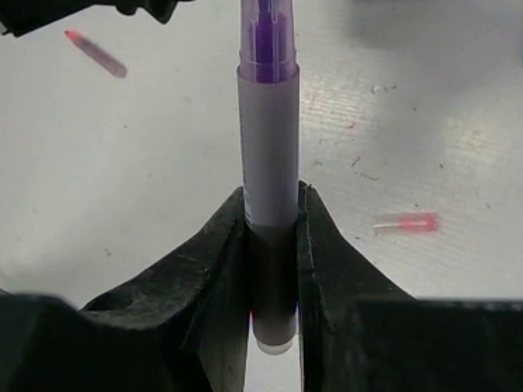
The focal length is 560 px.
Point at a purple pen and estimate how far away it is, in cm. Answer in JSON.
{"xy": [270, 70], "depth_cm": 9.3}
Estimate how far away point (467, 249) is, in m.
0.36
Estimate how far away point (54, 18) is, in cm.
23.1
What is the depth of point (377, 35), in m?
0.42
